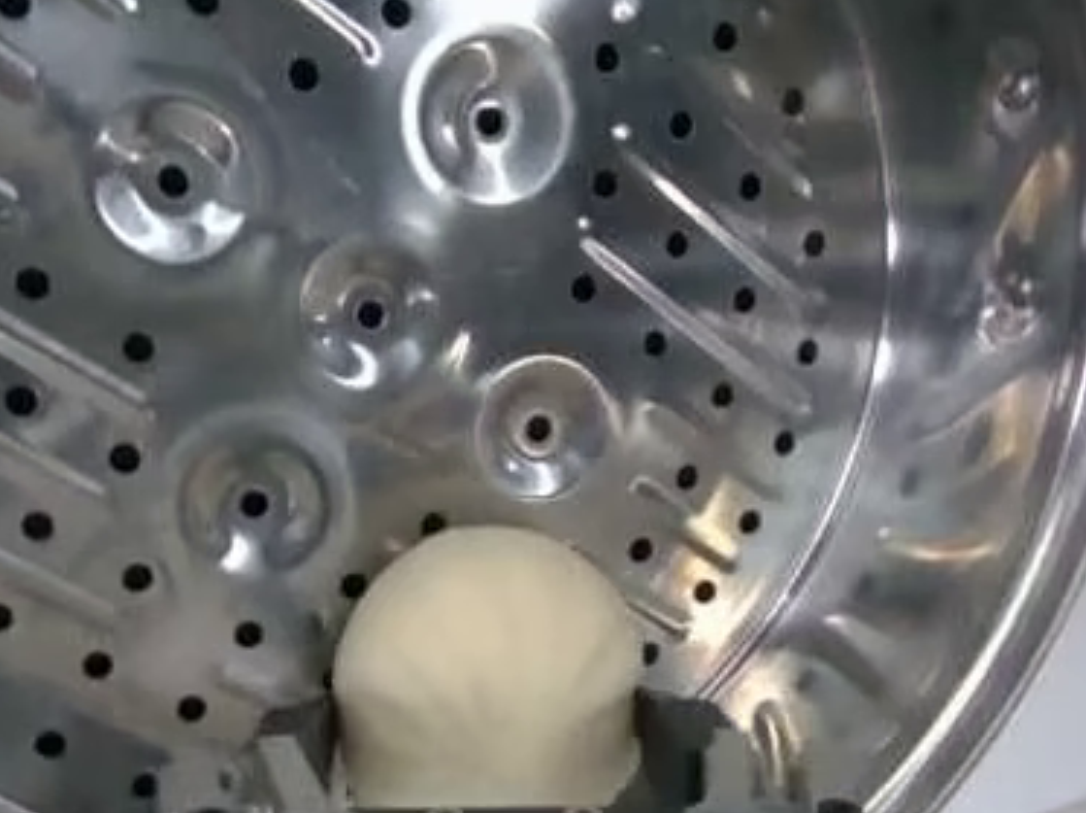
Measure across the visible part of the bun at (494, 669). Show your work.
Physical size ≈ 7.5 cm
Opposite edges: (333, 666), (641, 672)
Apparent size = √((641 − 333)² + (672 − 666)²) = 308 px
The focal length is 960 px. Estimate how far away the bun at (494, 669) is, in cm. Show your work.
Depth = focal length × physical size ÷ apparent size = 960 × 7.5 ÷ 308 = 23.4 cm
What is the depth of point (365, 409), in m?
0.221
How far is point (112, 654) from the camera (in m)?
0.220
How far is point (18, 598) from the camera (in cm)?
20.8
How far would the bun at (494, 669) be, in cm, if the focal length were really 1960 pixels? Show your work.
Depth = focal length × physical size ÷ apparent size = 1960 × 7.5 ÷ 308 = 47.7 cm
